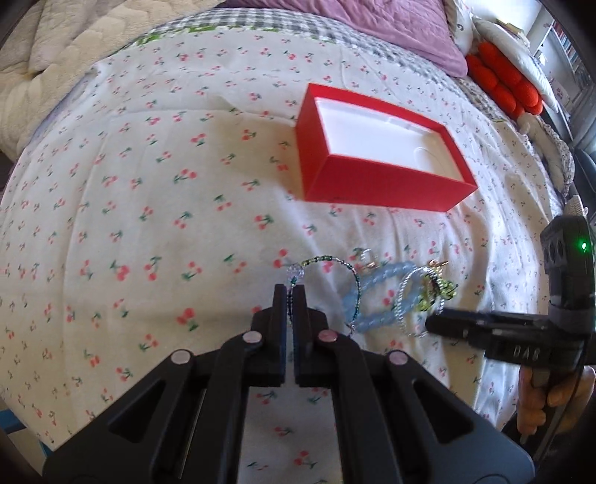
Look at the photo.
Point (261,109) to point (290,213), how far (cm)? 12.5cm.
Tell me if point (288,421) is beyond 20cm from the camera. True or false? False.
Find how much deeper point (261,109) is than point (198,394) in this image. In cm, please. 15.3cm.
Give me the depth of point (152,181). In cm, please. 16.1cm.
